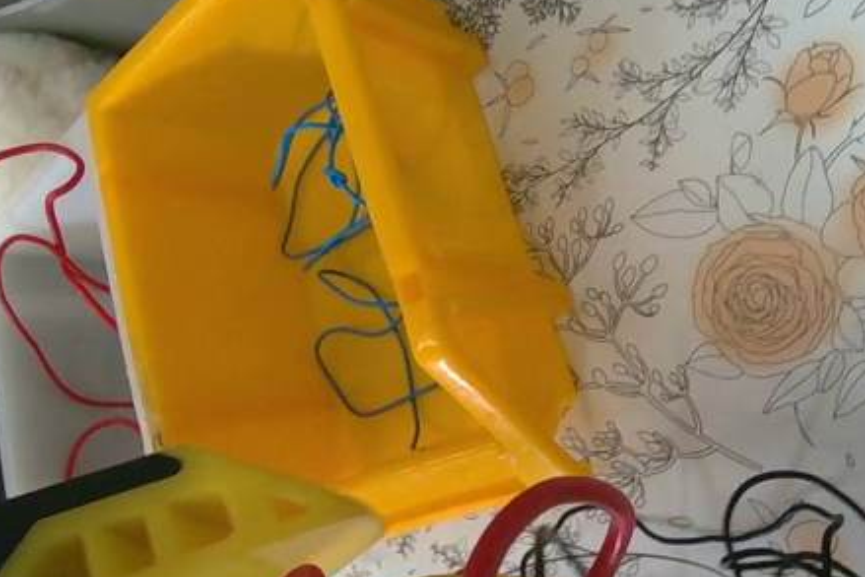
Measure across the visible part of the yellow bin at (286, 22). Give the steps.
Real size ≈ 13.2 cm
Edge pixels: (113, 261), (500, 173)
Apparent size = √((500 − 113)² + (261 − 173)²) = 397 px
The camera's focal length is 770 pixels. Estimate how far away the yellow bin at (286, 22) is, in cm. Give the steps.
Depth = focal length × real size / apparent size = 770 × 13.2 / 397 = 25.6 cm
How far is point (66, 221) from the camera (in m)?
0.330
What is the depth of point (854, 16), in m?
0.192
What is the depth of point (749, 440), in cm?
20.9
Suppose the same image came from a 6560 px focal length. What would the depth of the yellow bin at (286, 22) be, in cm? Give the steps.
Depth = focal length × real size / apparent size = 6560 × 13.2 / 397 = 218.1 cm
